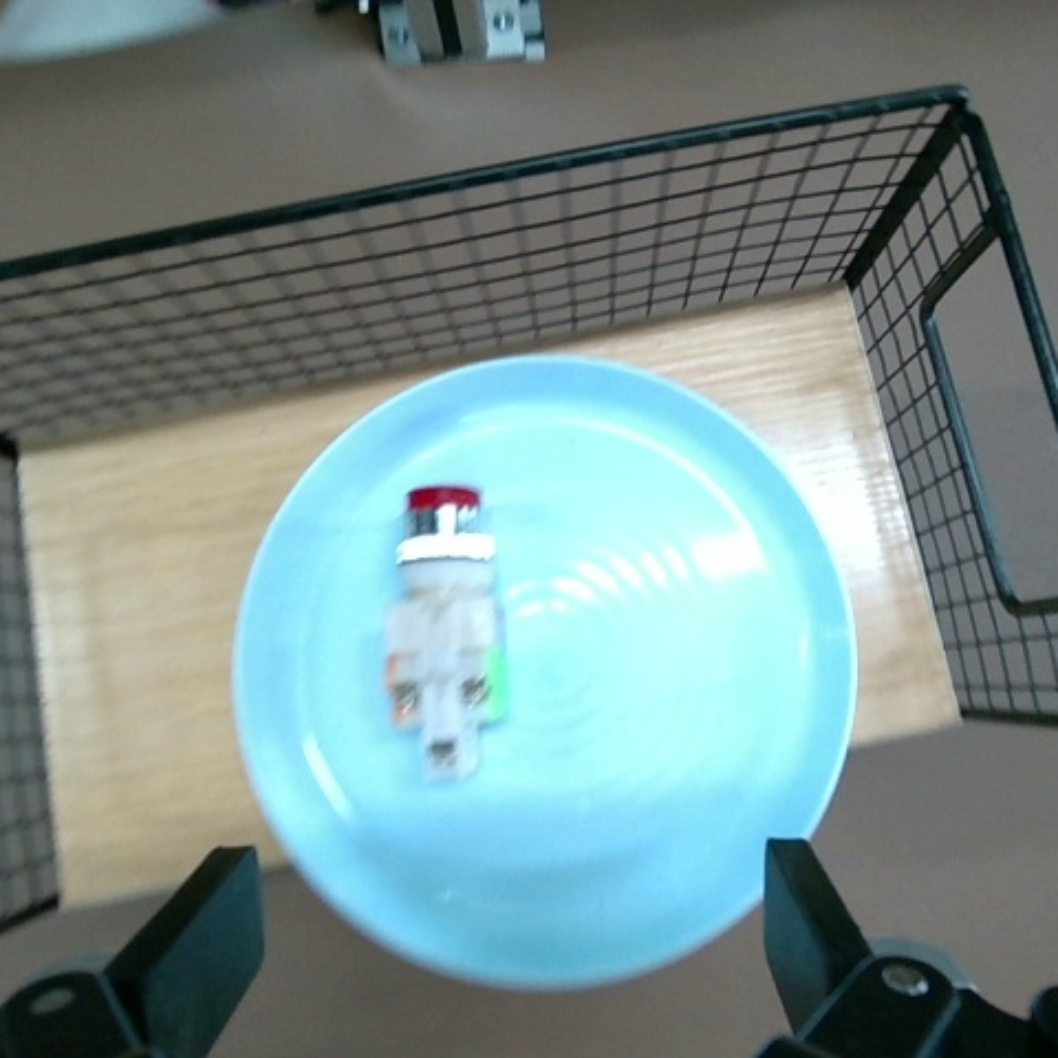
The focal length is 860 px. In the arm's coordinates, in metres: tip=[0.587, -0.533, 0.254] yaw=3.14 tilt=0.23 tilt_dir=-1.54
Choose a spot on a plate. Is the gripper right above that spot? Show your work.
Plate: pixel (675, 732)
Where the gripper would land: (543, 782)
Gap right in the image ≈ 0.042 m
Gap up in the image ≈ 0.014 m
Image right, in the arm's axes = (cos(yaw), sin(yaw)) = (cos(3.14), sin(3.14)) = (-1.000, 0.002)
Image up, in the arm's axes = (-sin(yaw), cos(yaw)) = (-0.002, -1.000)
Move = gap right × image right + gap up × image up = 0.042 × (-1.000, 0.002) + 0.014 × (-0.002, -1.000) = (-0.042, -0.014) m
Goal = tip + move = (0.587, -0.533) + (-0.042, -0.014) = (0.545, -0.547) m
Distance to move = √((-0.042)² + (-0.014)²) = 0.044 m
Lined up (within 0.02 m)? 0.044 ≥ 0.02, so no
